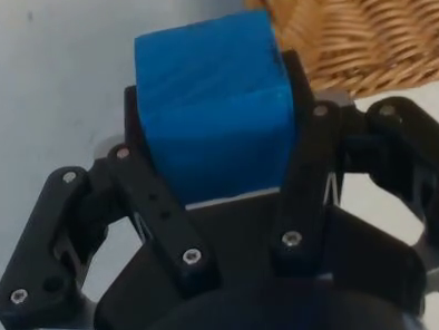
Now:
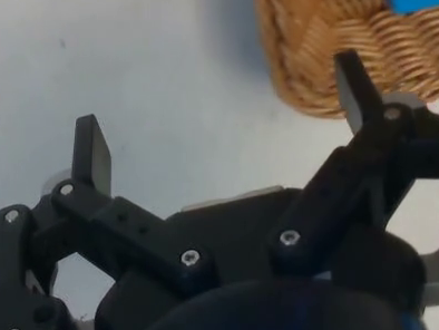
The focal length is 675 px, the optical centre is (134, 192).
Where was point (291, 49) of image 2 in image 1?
[278, 26]
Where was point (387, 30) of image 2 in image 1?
[378, 7]
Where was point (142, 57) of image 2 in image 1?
[117, 34]
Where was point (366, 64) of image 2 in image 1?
[356, 43]
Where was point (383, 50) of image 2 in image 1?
[374, 29]
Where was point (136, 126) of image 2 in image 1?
[111, 108]
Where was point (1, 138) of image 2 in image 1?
out of view
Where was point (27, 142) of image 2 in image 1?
out of view
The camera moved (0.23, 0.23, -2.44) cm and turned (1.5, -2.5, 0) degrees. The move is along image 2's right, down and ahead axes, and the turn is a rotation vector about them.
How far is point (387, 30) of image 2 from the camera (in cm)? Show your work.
Match in image 1: (378, 7)
Lens distortion: small
Corrected for the turn = (378, 7) rotated by (-1.5, 2.5, 0) degrees = (410, 23)
Parallax in x = 410 - 387 = 23 px
Pixels from centre = 410 - 134 = 276 px
Depth = (focal length * move right - pixels from centre * move ahead) / parallax = (675 * 0.23 - 276 * (-2.44)) / 23 = (155.25 - (-673.44)) / 23 = 828.69 / 23 = 36.0 cm
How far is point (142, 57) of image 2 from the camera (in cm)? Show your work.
Match in image 1: (117, 34)
Lens distortion: small
Corrected for the turn = (117, 34) rotated by (-1.5, 2.5, 0) degrees = (146, 53)
Parallax in x = 146 - 142 = 4 px, too small to triangulate
Depth by eye ~ 39.7 cm
